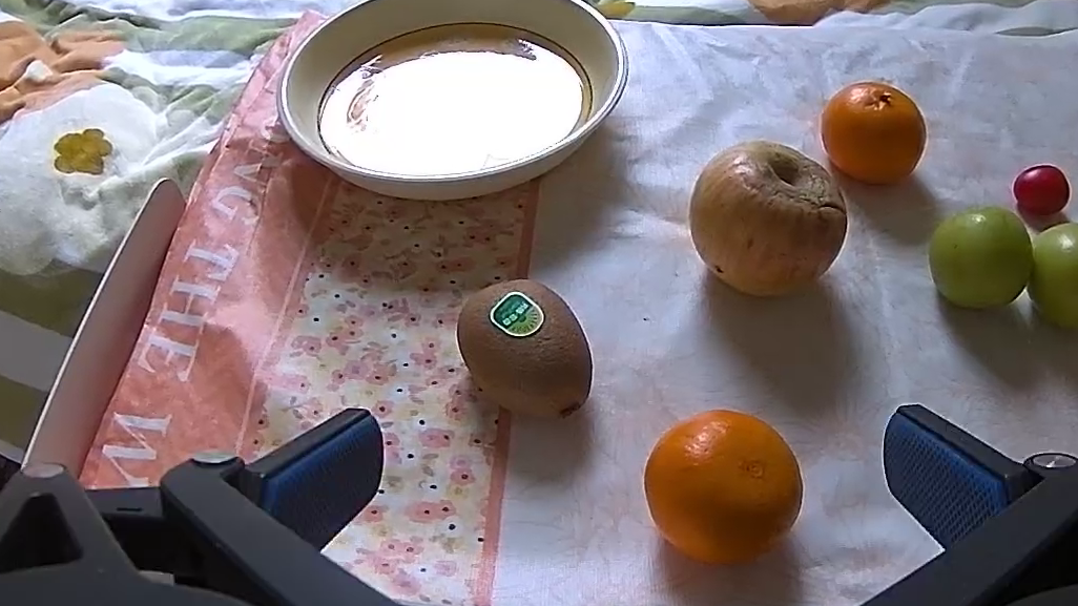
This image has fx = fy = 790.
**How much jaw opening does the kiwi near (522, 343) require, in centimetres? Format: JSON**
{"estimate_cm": 4.8}

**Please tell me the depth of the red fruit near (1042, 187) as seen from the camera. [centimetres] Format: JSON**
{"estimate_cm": 41.5}

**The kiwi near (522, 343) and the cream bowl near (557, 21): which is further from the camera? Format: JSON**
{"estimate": "cream bowl"}

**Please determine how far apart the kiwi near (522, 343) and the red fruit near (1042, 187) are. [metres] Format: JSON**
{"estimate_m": 0.313}

